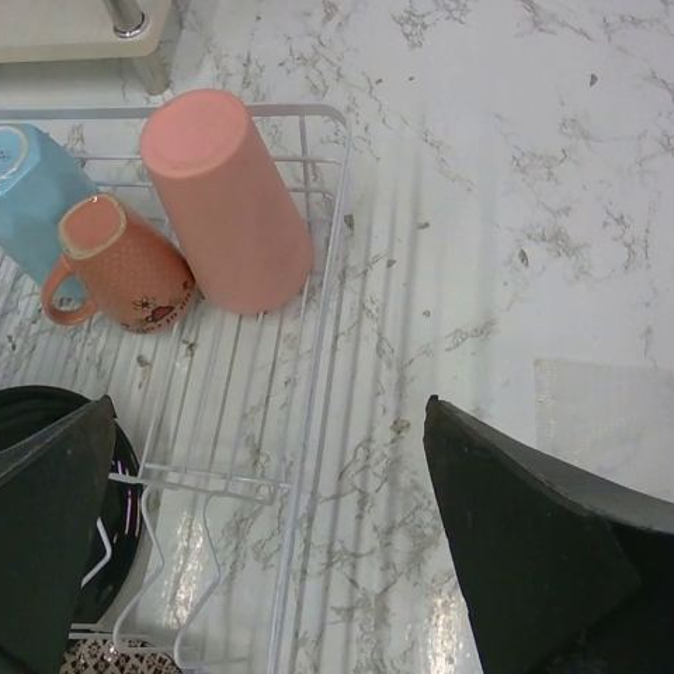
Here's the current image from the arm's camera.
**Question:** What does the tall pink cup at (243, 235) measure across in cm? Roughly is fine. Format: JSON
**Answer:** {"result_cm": 7}

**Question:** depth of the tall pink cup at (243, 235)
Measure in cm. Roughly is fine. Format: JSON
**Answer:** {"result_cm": 31}

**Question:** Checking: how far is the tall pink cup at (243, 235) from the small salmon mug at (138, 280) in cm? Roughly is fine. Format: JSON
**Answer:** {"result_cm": 8}

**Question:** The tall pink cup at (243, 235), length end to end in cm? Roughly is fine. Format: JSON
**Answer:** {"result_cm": 14}

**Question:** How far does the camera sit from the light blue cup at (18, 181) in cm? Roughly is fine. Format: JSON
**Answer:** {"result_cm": 32}

